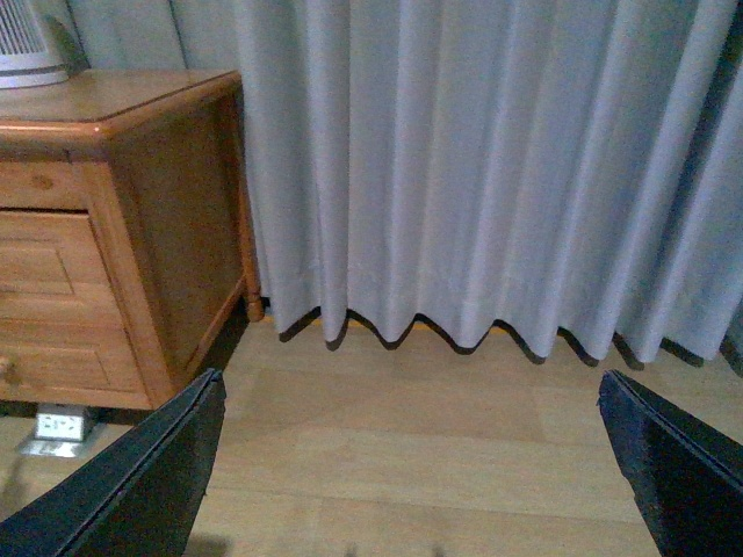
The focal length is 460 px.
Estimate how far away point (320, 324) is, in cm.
104.1
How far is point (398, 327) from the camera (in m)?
0.92
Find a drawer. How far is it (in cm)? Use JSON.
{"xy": [52, 272], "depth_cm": 53.9}
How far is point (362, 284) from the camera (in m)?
0.92
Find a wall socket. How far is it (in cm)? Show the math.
Location: (60, 422)
Edge pixels: (36, 420), (93, 425)
Size in pixels = √((93 - 36)² + (425 - 420)²) = 57 px
Physical size ≈ 8.6 cm
Distance = focal length · physical size / size in pixels = 460 · 8.6 / 57 = 69.4 cm
